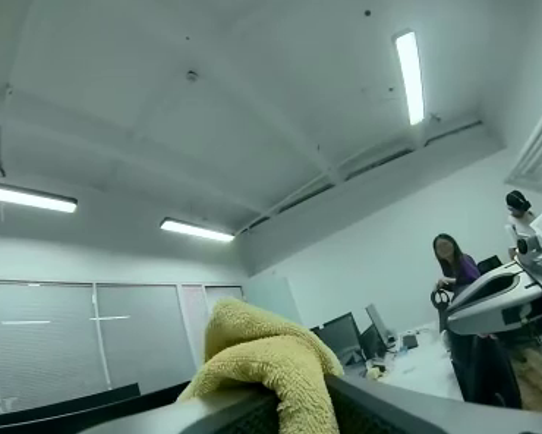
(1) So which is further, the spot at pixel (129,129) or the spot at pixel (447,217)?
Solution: In terms of distance to the camera, between the spot at pixel (129,129) and the spot at pixel (447,217) the larger belongs to the spot at pixel (447,217).
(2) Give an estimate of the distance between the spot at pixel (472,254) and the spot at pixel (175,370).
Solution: The spot at pixel (472,254) and the spot at pixel (175,370) are 4.42 meters apart.
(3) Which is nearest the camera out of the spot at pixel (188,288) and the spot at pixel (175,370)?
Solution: Between the spot at pixel (188,288) and the spot at pixel (175,370), the one closer to the camera is the spot at pixel (175,370).
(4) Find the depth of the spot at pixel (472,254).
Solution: The range from the camera to the spot at pixel (472,254) is 2.39 meters.
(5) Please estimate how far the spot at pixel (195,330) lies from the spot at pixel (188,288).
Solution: The direct distance between the spot at pixel (195,330) and the spot at pixel (188,288) works out to 0.68 meters.
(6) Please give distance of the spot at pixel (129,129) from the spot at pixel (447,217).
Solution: The distance from the spot at pixel (129,129) to the spot at pixel (447,217) is 4.26 meters.
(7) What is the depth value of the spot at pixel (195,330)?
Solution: Looking through the camera, the spot at pixel (195,330) is about 2.92 meters away.
